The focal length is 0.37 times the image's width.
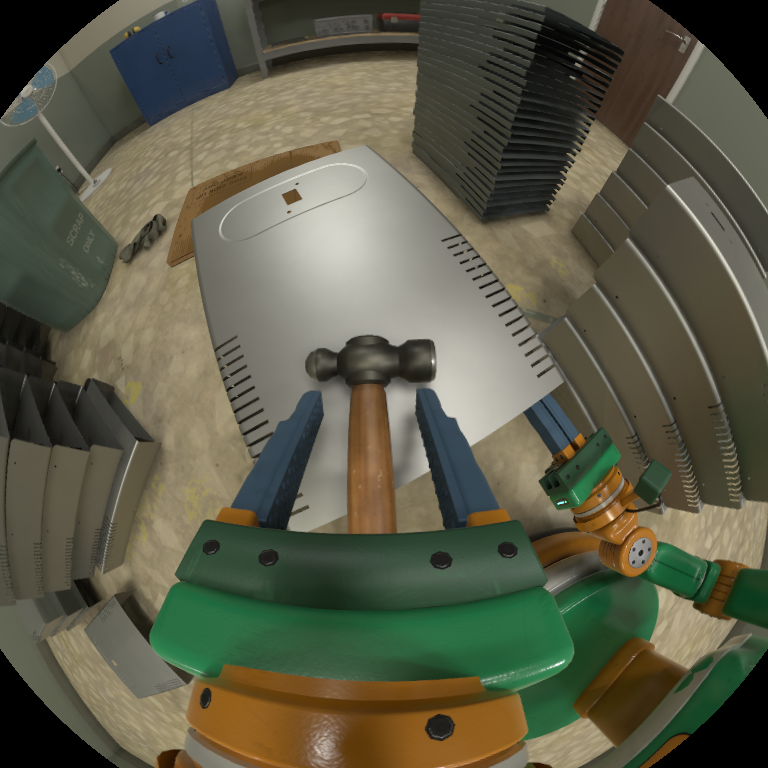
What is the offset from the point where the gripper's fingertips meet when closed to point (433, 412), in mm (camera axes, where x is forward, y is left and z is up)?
(-33, -33, -3)

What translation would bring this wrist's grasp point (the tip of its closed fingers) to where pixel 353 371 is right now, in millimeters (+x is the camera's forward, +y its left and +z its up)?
(11, 11, 19)

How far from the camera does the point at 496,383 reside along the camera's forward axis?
0.665 ft

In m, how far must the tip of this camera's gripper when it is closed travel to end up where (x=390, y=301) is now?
0.09

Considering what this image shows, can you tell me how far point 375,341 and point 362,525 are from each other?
0.12m

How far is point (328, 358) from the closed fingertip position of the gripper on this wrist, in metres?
0.04

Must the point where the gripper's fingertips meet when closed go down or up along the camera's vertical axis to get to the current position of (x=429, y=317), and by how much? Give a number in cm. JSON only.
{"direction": "up", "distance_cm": 6.3}

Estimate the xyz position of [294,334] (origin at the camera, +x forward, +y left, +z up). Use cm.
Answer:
(21.2, 7.1, 3.9)

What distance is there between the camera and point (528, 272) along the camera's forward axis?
1.755ft

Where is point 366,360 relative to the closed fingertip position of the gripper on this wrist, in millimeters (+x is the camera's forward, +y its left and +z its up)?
(9, 2, 26)

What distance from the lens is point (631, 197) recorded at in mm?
343

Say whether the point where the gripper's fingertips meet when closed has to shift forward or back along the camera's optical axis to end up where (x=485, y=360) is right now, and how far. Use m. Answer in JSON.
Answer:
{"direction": "forward", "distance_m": 0.039}

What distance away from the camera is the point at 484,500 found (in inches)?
3.07

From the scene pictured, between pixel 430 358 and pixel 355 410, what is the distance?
2.27 inches

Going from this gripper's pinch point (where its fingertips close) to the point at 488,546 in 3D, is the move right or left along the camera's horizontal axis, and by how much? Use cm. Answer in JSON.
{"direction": "right", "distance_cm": 3.2}

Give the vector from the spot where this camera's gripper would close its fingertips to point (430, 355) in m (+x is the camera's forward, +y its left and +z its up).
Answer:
(0.008, -0.038, 0.029)

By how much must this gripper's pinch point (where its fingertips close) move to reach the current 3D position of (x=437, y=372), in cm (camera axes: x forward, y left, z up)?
(3.7, -4.8, 1.9)

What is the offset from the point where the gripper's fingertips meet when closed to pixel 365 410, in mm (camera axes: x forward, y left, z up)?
(6, 3, -6)

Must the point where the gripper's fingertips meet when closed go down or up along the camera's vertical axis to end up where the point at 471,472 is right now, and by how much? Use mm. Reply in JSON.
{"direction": "down", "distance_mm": 20}

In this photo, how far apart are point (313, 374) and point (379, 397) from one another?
4.7 cm
